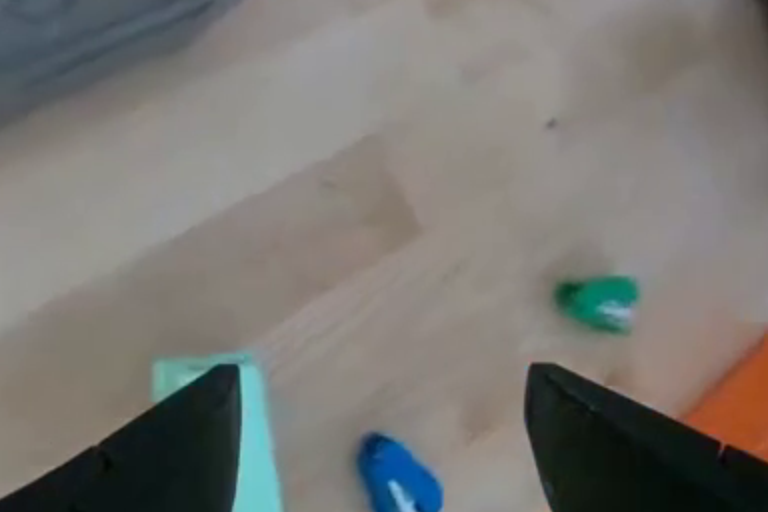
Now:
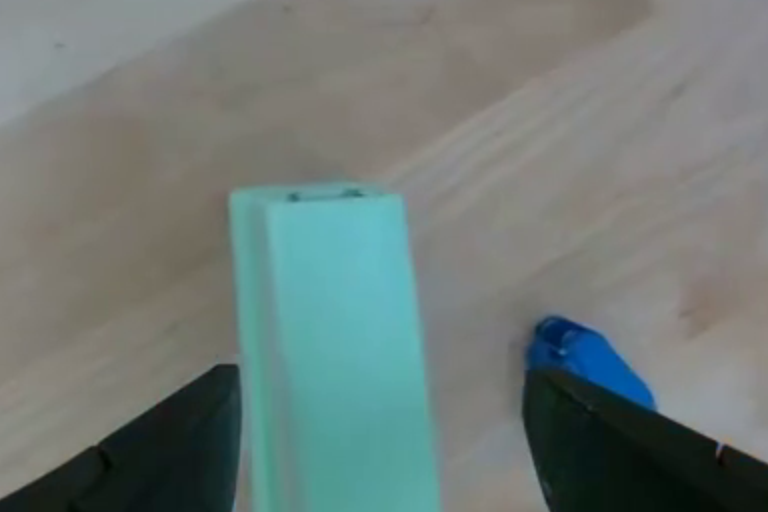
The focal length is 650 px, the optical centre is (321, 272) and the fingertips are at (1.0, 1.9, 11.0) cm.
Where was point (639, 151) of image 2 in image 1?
[422, 318]
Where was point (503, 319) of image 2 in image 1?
[337, 435]
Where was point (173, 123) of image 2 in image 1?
[113, 322]
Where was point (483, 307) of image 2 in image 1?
[323, 427]
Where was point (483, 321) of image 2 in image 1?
[323, 438]
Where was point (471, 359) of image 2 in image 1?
[314, 465]
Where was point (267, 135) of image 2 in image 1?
[174, 325]
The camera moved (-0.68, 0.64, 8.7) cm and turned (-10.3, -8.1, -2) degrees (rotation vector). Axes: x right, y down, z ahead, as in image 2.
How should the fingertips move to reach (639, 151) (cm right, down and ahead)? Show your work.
In image 1: (422, 318)
Lens distortion: small
With the camera's turn undone = (422, 318) rotated by (10.3, 8.1, 2) degrees = (520, 205)
Parallax in x = 520 - 639 = -119 px
Pixels from centre = 520 - 321 = 199 px
Depth = (focal length * move right - pixels from centre * move ahead) / parallax = (650 * (-0.68) - 199 * 8.7) / (-119) = (-442 - 1731.3) / (-119) = -2173.3 / (-119) = 18.3 cm
Right of the camera = (x - centre x) * depth / focal length = (639 - 321) * 18.3 / 650 = 9.0 cm
Down from the camera = (y - centre y) * depth / focal length = (151 - 272) * 18.3 / 650 = -3.4 cm
Offset = (right, down, depth) - fingertips = (9.0, -3.4, 18.3) - (1.0, 1.9, 11.0) = (8.0, -5.3, 7.3) cm
Would closing now pinch that exact spot? no
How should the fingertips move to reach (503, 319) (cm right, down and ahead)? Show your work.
In image 1: (337, 435)
Lens distortion: small
With the camera's turn undone = (337, 435) rotated by (10.3, 8.1, 2) degrees = (425, 318)
Parallax in x = 425 - 503 = -78 px
Pixels from centre = 425 - 321 = 104 px
Depth = (focal length * move right - pixels from centre * move ahead) / parallax = (650 * (-0.68) - 104 * 8.7) / (-78) = (-442 - 904.8) / (-78) = -1346.8 / (-78) = 17.3 cm
Right of the camera = (x - centre x) * depth / focal length = (503 - 321) * 17.3 / 650 = 4.8 cm
Down from the camera = (y - centre y) * depth / focal length = (319 - 272) * 17.3 / 650 = 1.3 cm
Offset = (right, down, depth) - fingertips = (4.8, 1.3, 17.3) - (1.0, 1.9, 11.0) = (3.8, -0.6, 6.3) cm
Would closing now pinch that exact spot? no
